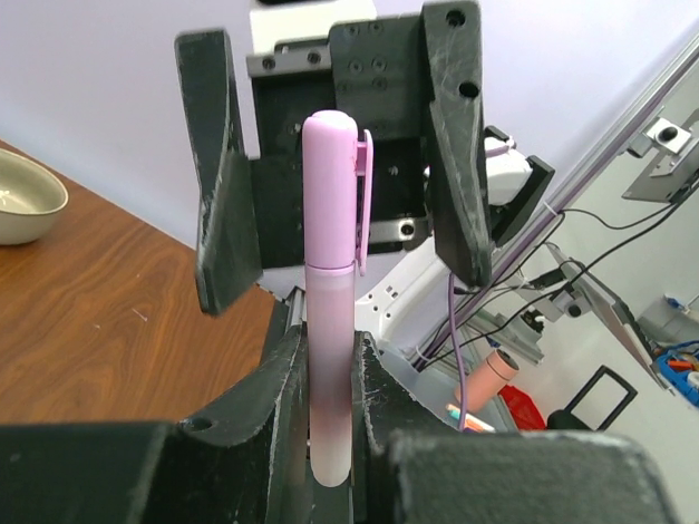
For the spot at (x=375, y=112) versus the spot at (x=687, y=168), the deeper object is the spot at (x=687, y=168).
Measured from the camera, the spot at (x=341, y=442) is 5.5 in away.
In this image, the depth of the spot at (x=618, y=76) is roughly 28.3 in.
